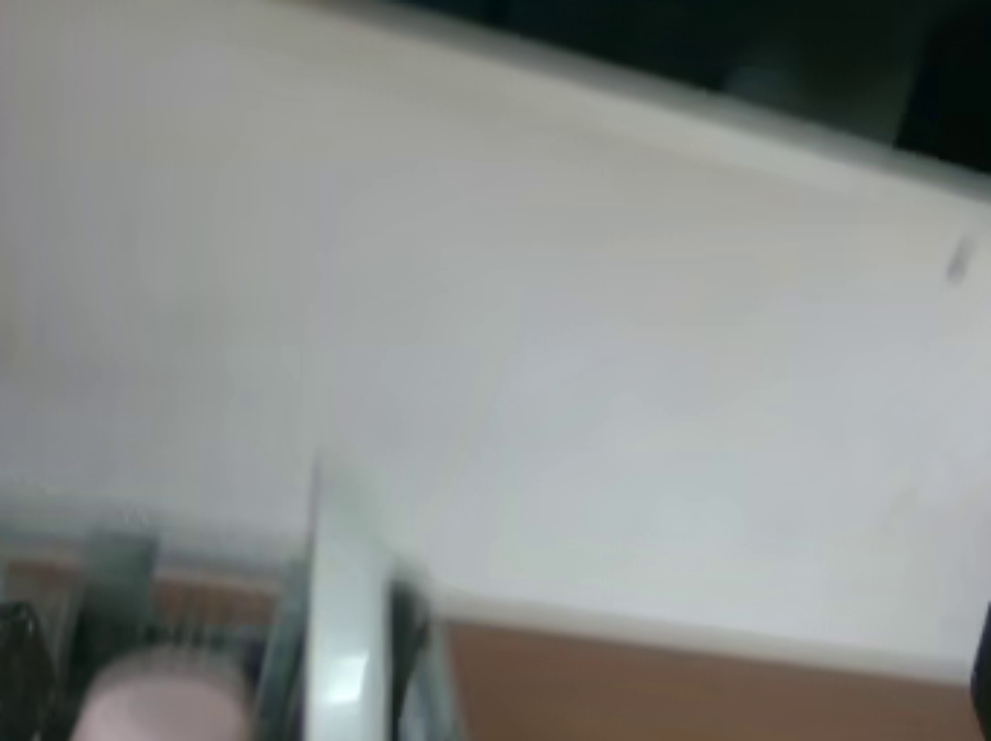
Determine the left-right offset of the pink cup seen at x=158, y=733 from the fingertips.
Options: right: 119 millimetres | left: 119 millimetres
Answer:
left: 119 millimetres
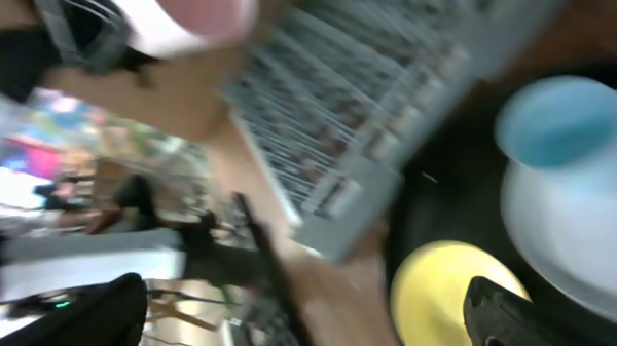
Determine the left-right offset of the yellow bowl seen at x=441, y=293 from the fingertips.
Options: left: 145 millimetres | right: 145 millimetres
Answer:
right: 145 millimetres
